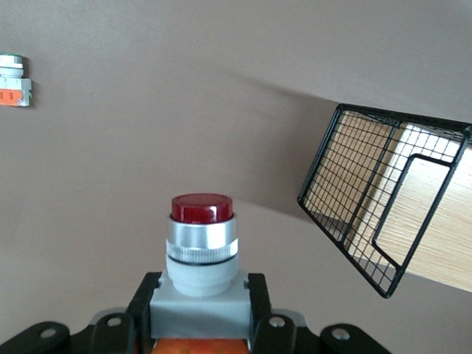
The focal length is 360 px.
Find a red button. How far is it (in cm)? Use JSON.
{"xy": [203, 208], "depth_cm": 13.0}
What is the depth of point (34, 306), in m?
0.54
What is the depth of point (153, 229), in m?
0.53
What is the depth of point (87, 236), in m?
0.52
